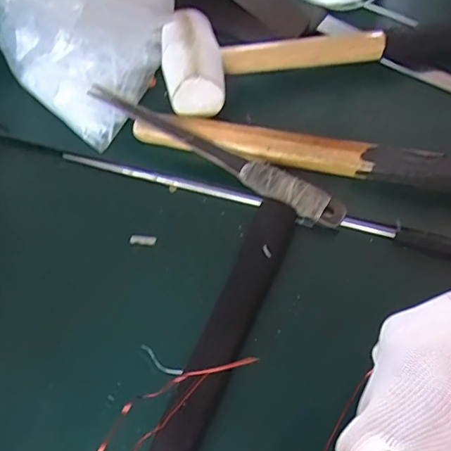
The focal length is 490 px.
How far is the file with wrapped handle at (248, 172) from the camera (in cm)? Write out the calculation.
Edges: (92, 88), (341, 221)
Actual span ≈ 21.0 cm
Apparent span = √((341 - 92)² + (221 - 88)²) = 282 px
Distance = focal length · actual span / apparent span = 490 · 21.0 / 282 = 36.5 cm
